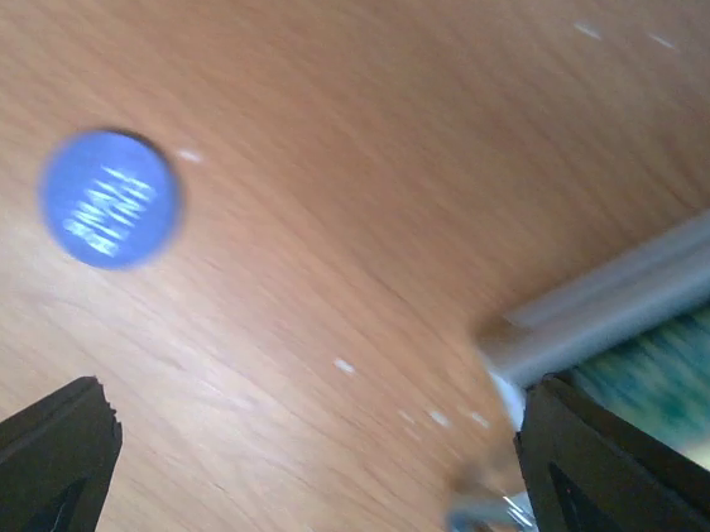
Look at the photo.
**Say the depth of the blue SMALL BLIND disc.**
16.7 centimeters.

**Determine the physical width of the blue SMALL BLIND disc.**
4.7 centimeters.

